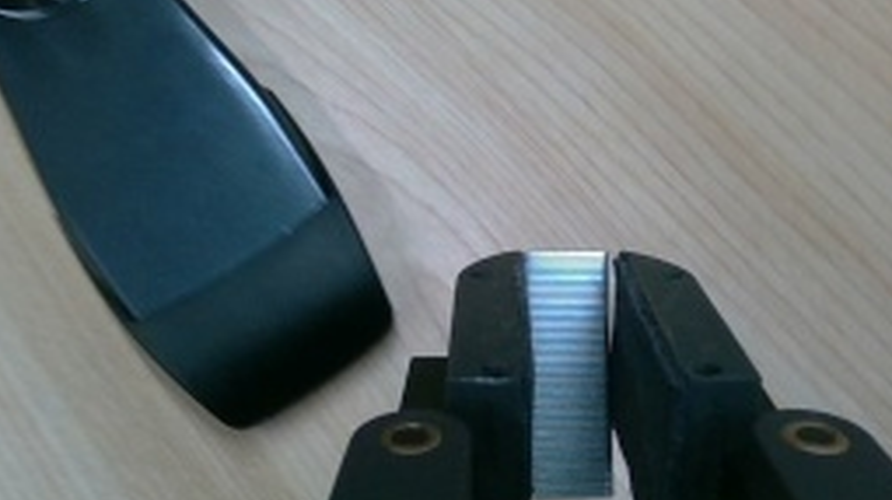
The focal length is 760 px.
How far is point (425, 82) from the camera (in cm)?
17.9
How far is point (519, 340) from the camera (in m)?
0.082
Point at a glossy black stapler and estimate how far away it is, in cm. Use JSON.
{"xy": [201, 208], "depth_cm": 15.0}
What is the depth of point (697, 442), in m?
0.075
